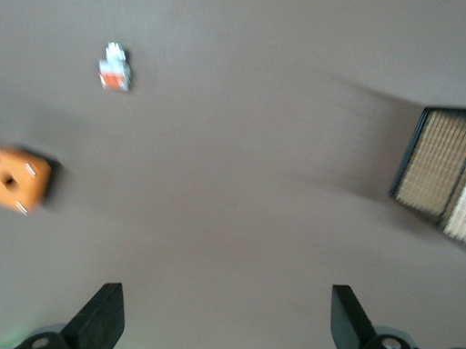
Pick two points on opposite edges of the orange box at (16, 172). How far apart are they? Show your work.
Physical size ≈ 8.9 cm
Edge pixels: (5, 206), (23, 152)
Size in the image = √((23 - 5)² + (206 - 152)²) = 57 px
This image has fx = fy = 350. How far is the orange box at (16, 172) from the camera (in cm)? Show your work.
Distance from the camera = focal length · physical size / size in the image = 350 · 8.9 / 57 = 54.6 cm
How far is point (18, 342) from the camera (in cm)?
66.6
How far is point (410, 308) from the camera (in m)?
0.636
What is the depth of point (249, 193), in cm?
59.7
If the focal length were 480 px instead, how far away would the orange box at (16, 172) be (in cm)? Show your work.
Distance from the camera = focal length · physical size / size in the image = 480 · 8.9 / 57 = 74.9 cm
